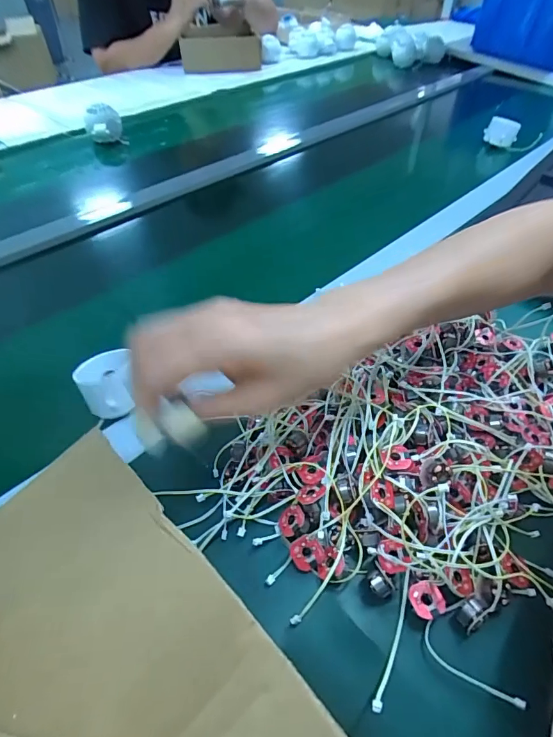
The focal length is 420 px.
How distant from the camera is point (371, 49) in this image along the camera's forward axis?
1.323 metres

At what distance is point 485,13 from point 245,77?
2.185ft

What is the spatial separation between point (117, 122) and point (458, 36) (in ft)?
3.687

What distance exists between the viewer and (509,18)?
1.076 meters

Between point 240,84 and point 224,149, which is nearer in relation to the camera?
point 224,149

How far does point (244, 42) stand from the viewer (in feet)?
3.745

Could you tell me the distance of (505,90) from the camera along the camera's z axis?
3.552 ft

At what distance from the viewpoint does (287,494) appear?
289mm

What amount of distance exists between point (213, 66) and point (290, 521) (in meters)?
1.369

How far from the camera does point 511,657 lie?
0.244m

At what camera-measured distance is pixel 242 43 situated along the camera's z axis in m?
1.144

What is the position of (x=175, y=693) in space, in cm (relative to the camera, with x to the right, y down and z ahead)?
(-4.4, 14.3, 18.5)

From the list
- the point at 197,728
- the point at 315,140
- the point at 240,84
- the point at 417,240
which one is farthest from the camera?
the point at 240,84

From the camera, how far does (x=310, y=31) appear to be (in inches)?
49.68

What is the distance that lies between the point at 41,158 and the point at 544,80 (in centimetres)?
121.5

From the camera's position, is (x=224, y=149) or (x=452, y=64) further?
(x=452, y=64)

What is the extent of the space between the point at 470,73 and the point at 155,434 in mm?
1378

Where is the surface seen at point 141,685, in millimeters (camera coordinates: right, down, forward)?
(-60, 140, 187)

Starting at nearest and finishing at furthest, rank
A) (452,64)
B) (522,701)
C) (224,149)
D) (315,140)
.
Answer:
(522,701) → (315,140) → (224,149) → (452,64)

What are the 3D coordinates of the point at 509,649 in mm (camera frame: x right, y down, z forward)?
(136, 163, 246)

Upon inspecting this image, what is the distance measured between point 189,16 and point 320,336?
4.366ft

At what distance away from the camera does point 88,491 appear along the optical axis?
24.2 centimetres
